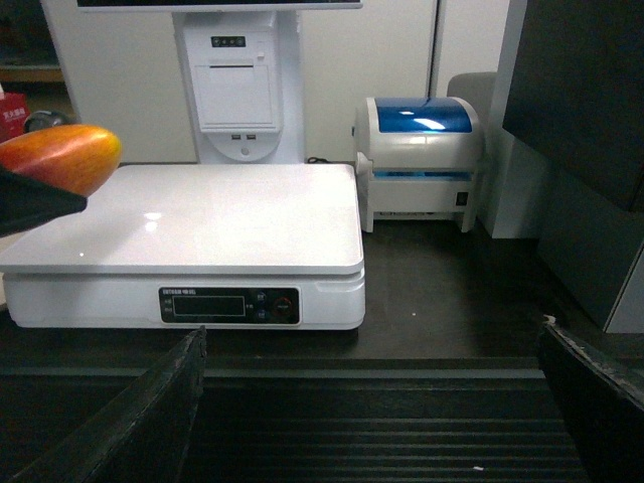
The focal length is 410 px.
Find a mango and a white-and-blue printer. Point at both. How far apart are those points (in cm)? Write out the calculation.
Mango: pixel (72, 158), depth ≈ 28.3 cm
White-and-blue printer: pixel (419, 146), depth ≈ 54.9 cm
Difference in the image plane ≈ 31.1 cm
Depth difference = 54.9 − 28.3 = 26.6 cm
Total distance = √(difference in the image plane² + depth difference²) = √(31.1² + 26.6²) = 40.9 cm
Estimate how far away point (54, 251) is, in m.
0.397
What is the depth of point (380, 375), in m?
0.397
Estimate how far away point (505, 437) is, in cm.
43.8
